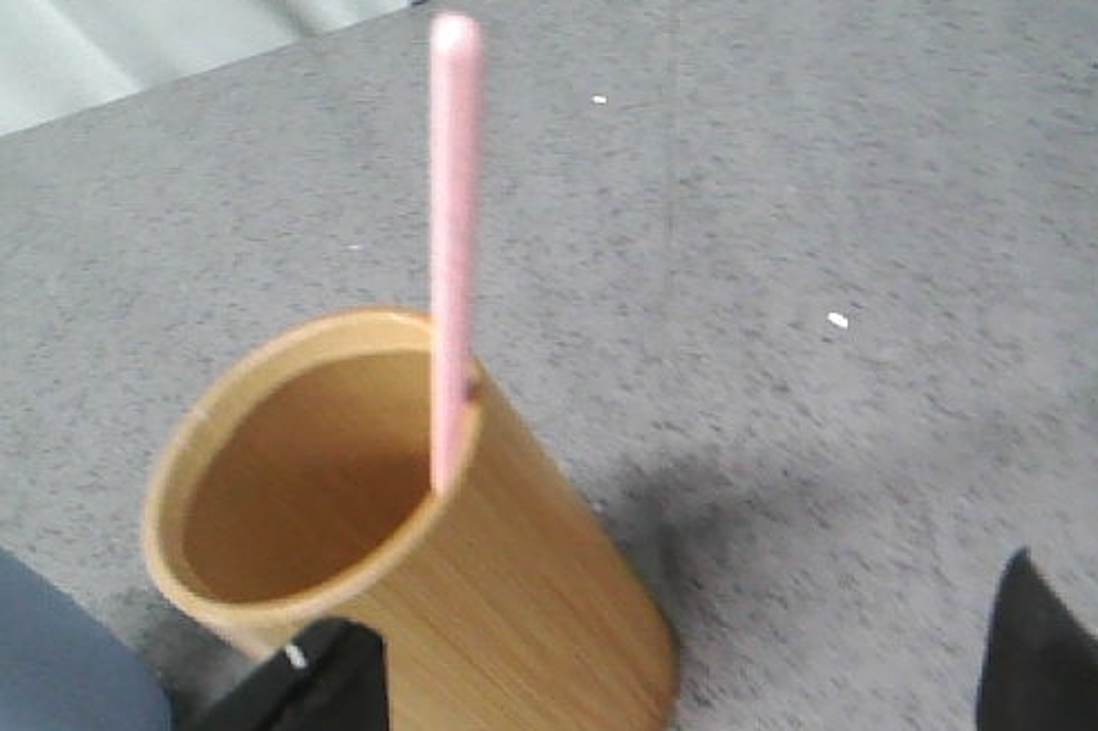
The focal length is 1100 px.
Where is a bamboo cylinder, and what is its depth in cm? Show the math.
Pixel: (291, 508)
Edges: (206, 395), (668, 714)
Size in the image = √((668 - 206)² + (714 - 395)²) = 561 px
True size ≈ 15.0 cm
Depth = focal length · true size / size in the image = 1100 · 15.0 / 561 = 29.4 cm
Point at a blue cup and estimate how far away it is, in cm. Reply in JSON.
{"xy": [52, 705], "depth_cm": 31.9}
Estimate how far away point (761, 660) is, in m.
0.32
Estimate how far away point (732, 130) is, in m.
0.47
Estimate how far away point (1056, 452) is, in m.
0.33
